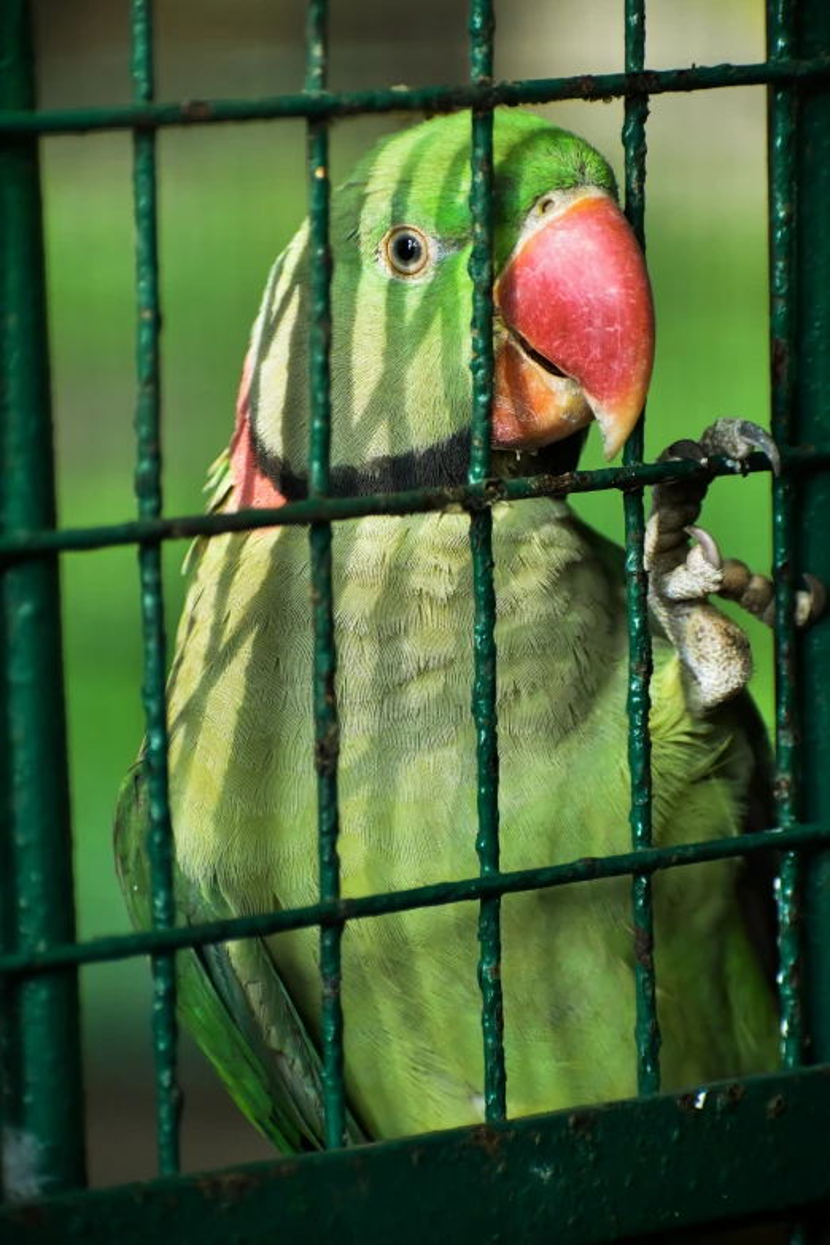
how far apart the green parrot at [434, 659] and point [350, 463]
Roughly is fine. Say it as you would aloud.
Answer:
Thirty-six millimetres
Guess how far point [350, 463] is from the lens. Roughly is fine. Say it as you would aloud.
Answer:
Three hundred seventy-one millimetres
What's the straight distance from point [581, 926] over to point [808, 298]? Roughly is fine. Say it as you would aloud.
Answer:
One hundred ten millimetres
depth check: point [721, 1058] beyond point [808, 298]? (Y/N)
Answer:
Y
